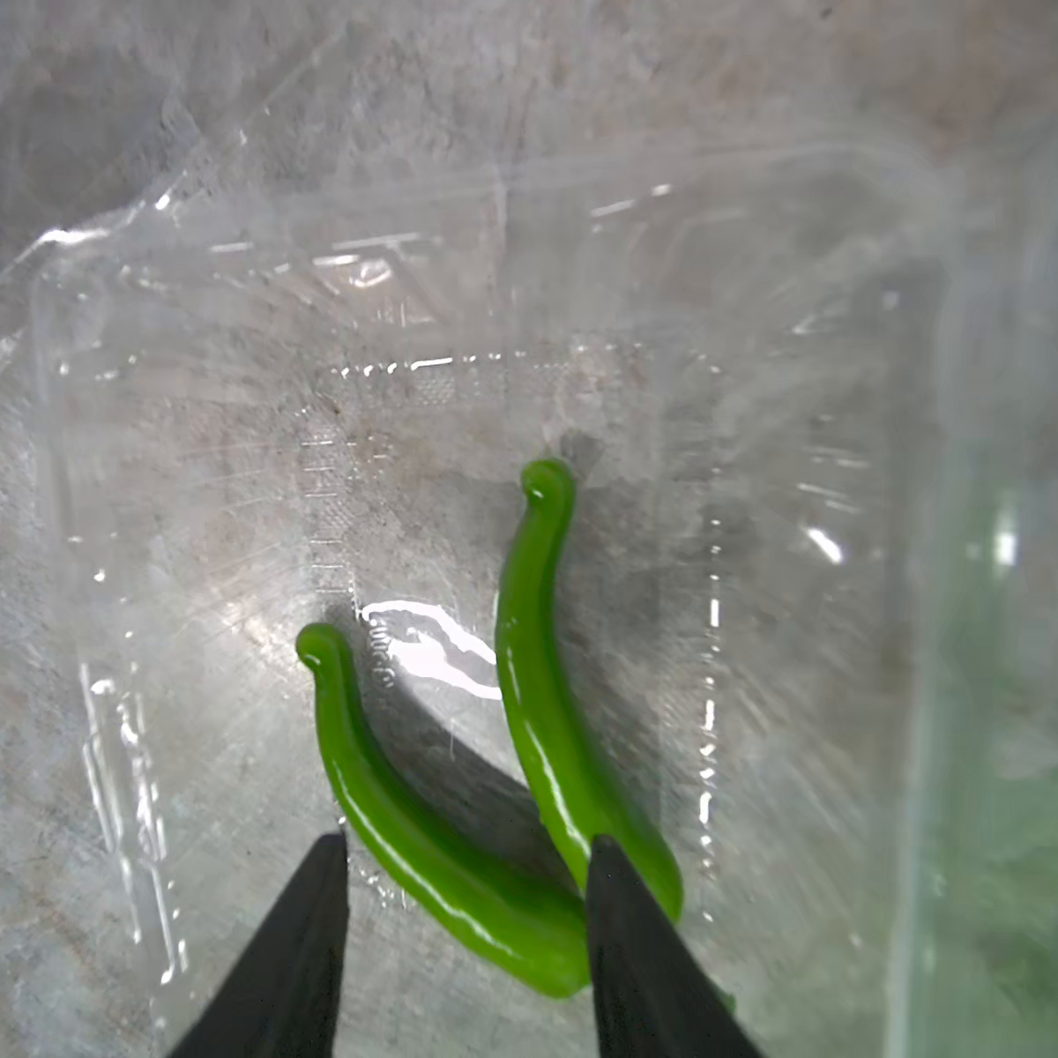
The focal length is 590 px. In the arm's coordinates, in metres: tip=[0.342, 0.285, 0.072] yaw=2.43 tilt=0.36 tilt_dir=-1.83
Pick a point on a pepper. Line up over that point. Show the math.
Pepper: at (517, 920)
Where the gripper would land: (512, 755)
Offset right in the image ~ 0.001 m
Offset up in the image ~ -0.038 m
Image right, in the arm's axes = (cos(yaw), sin(yaw)) = (cos(2.43), sin(2.43)) = (-0.757, 0.653)
Image up, in the arm's axes = (-sin(yaw), cos(yaw)) = (-0.653, -0.757)
Move = offset right * image right + offset up * image up = 0.001 * (-0.757, 0.653) + (-0.038) * (-0.653, -0.757) = (0.024, 0.029) m
Target = tip + move = (0.342, 0.285) + (0.024, 0.029) = (0.366, 0.314) m
Length of the move = sqrt(0.024**2 + 0.029**2) = 0.038 m
Already lined up (within 0.02 m)? 0.038 >= 0.02, so no
